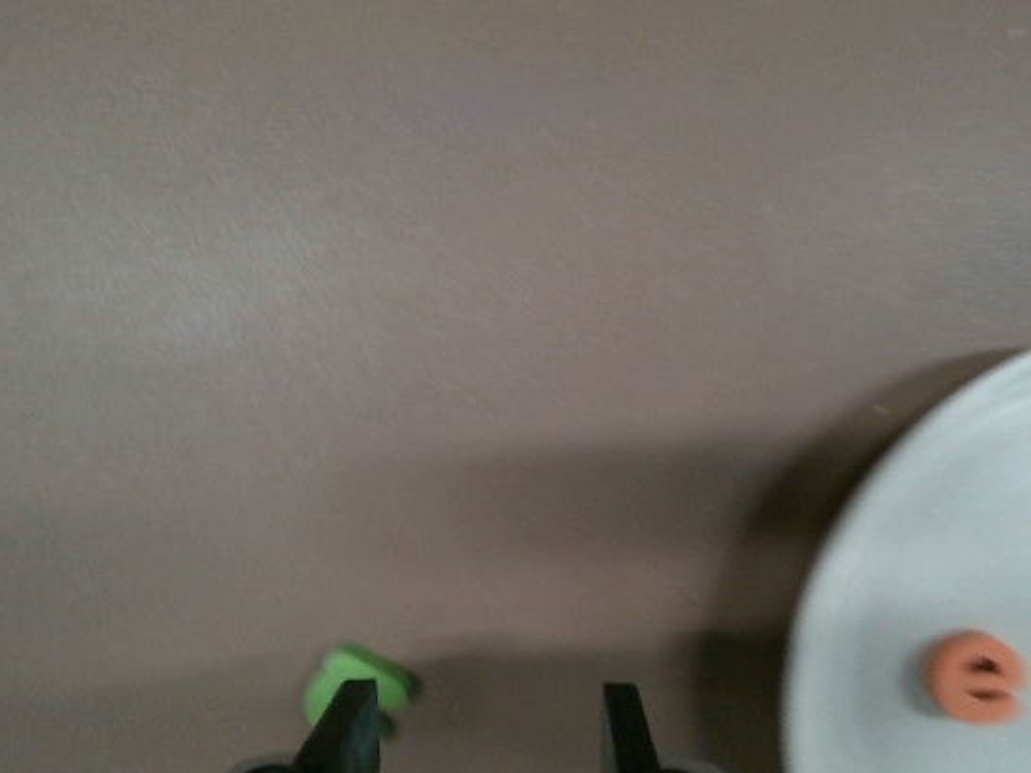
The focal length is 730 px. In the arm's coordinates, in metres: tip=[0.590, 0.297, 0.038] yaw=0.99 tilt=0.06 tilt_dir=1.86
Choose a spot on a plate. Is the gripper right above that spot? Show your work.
Plate: pixel (996, 524)
Going straight down, the gripper lands at: (495, 657)
Gap right in the picture ~ 0.141 m
Gap up in the picture ~ 0.036 m
Picture right, in the arm's axes = (cos(yaw), sin(yaw)) = (cos(0.99), sin(0.99)) = (0.549, 0.836)
Picture up, in the arm's axes = (-sin(yaw), cos(yaw)) = (-0.836, 0.549)
Move = gap right * picture right + gap up * picture up = 0.141 * (0.549, 0.836) + 0.036 * (-0.836, 0.549) = (0.047, 0.138) m
Target = tip + move = (0.590, 0.297) + (0.047, 0.138) = (0.637, 0.435) m
Length of the move = sqrt(0.047**2 + 0.138**2) = 0.146 m
Lined up (within 0.02 m)? 0.146 >= 0.02, so no
